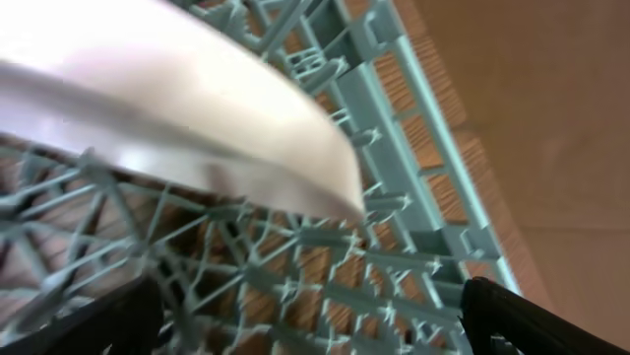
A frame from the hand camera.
- Estimate depth: point column 73, row 327.
a: 6 cm
b: 11 cm
c: 4 cm
d: 19 cm
- a: 6 cm
- From where this photo was taken, how far away is point column 488, row 123?
a: 11 cm
b: 81 cm
c: 21 cm
d: 41 cm
- d: 41 cm
- Point column 576, row 58 or point column 427, row 98, farther from camera?
a: point column 427, row 98
b: point column 576, row 58
- b: point column 576, row 58
- From this vantage point, how far off is point column 227, row 211?
a: 24 cm
b: 43 cm
- a: 24 cm
- Depth estimate for point column 349, row 21, please.
a: 27 cm
b: 14 cm
- a: 27 cm
